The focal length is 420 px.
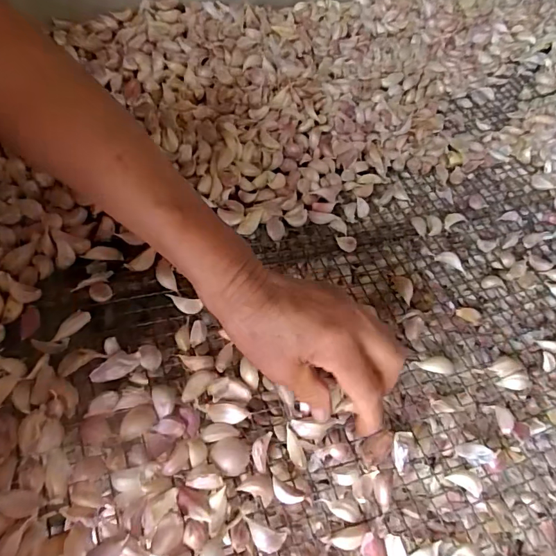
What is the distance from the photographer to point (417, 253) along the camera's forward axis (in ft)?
1.472

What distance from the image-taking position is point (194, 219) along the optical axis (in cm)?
27.3

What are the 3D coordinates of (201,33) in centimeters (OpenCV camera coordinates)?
(-9.3, -29.7, 51.3)

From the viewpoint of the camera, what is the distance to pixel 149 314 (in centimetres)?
44.0

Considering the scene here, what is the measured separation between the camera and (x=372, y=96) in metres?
0.523

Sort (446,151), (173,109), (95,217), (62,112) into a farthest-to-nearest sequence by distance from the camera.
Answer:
(446,151) → (173,109) → (95,217) → (62,112)

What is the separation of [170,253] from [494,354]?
31.0 centimetres

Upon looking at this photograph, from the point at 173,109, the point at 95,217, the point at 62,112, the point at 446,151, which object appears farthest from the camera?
the point at 446,151

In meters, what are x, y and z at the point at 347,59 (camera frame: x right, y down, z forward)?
(0.091, -0.286, 0.553)

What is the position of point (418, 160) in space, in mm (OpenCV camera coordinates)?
(167, -140, 502)

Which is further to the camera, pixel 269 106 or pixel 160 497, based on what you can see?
pixel 269 106

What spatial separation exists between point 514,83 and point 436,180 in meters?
0.252

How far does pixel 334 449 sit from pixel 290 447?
3.3cm

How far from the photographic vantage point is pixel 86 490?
0.905 ft

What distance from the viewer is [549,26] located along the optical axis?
0.662 m

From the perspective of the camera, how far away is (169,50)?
0.493 meters

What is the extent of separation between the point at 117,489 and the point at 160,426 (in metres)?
0.046

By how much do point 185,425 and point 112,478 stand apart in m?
0.057

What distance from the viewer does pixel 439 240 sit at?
1.498 ft

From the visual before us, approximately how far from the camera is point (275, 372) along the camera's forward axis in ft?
0.890

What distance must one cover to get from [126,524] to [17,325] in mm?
168

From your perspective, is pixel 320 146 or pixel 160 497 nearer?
pixel 160 497

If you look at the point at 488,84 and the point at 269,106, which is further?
the point at 488,84
